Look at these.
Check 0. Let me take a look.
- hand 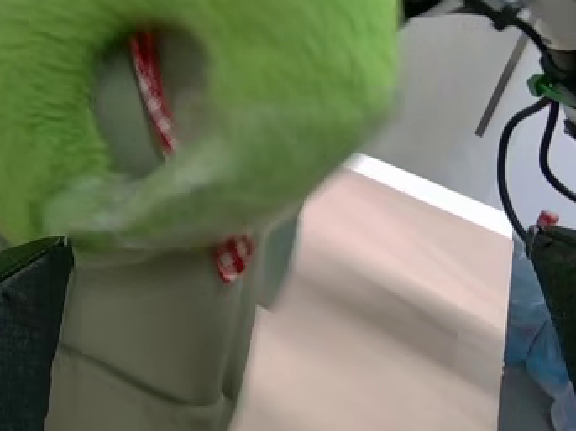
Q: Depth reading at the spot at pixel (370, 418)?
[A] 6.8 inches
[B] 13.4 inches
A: [B] 13.4 inches
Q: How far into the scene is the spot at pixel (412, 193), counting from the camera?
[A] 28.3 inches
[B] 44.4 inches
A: [A] 28.3 inches
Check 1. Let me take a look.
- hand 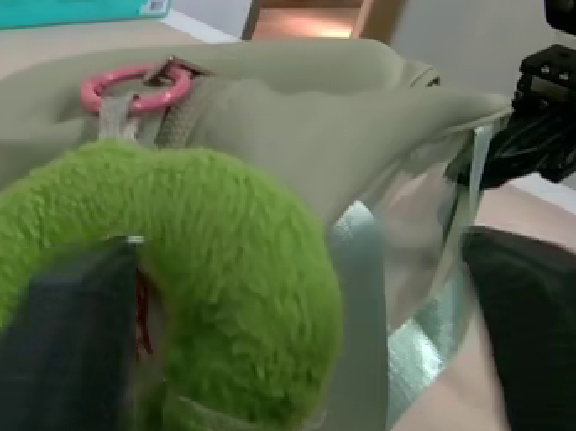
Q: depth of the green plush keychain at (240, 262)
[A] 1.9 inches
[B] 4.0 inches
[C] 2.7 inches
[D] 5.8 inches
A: [B] 4.0 inches
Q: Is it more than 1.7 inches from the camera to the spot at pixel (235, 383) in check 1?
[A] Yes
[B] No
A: [A] Yes
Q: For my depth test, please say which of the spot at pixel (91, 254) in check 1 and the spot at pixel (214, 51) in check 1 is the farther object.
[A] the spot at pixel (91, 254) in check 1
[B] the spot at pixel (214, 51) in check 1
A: [B] the spot at pixel (214, 51) in check 1
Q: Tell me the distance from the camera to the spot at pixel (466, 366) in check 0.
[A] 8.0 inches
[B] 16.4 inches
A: [B] 16.4 inches
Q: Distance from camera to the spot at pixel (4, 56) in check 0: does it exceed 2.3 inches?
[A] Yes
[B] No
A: [A] Yes
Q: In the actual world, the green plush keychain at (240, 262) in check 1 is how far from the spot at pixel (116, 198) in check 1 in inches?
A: 0.9 inches
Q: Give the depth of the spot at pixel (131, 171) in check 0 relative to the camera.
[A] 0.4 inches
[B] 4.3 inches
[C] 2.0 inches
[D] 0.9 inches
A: [B] 4.3 inches
